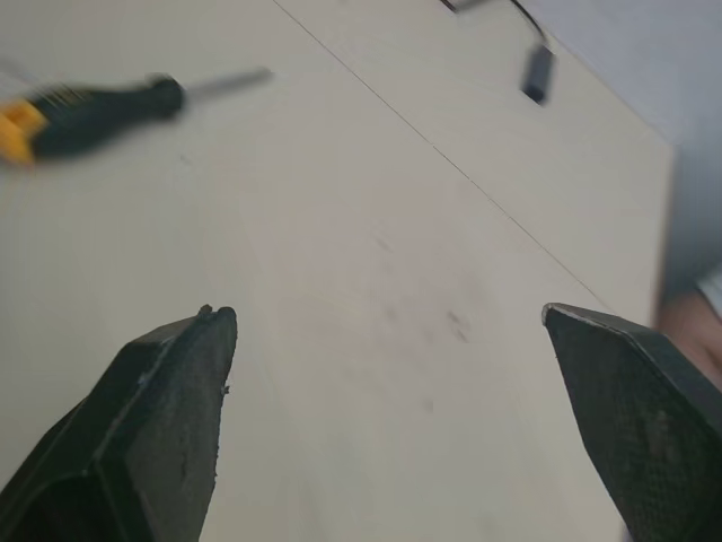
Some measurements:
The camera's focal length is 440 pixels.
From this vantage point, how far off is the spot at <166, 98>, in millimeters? approx. 229 mm
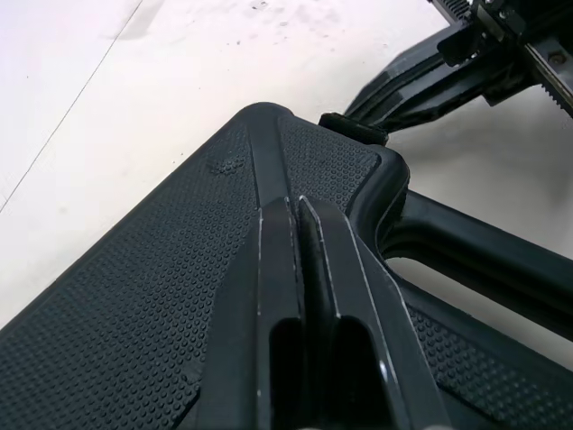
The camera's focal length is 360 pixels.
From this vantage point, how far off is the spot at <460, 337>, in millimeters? approx. 79 mm
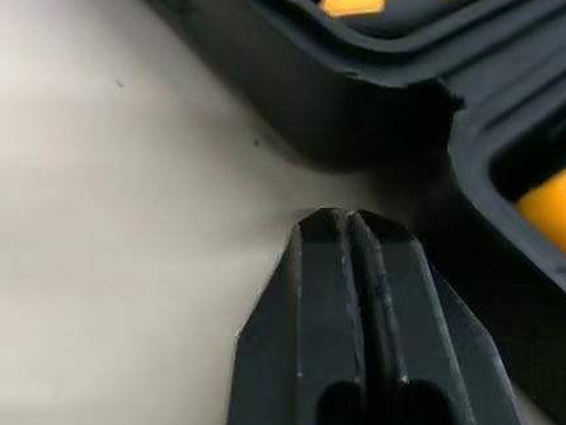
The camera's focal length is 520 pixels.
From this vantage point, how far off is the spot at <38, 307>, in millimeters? approx. 87 mm
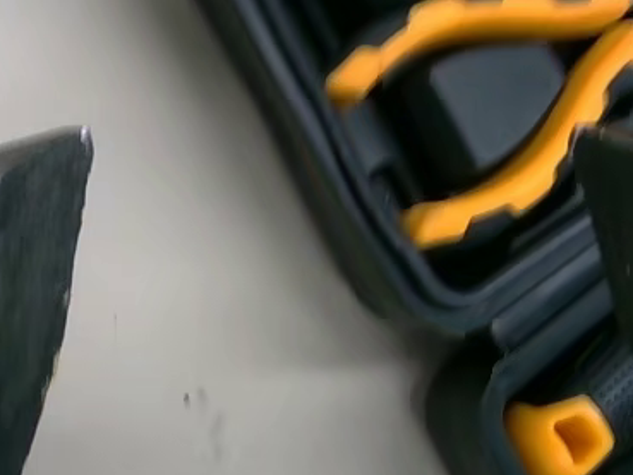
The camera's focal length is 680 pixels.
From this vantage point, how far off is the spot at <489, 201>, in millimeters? approx. 144 mm
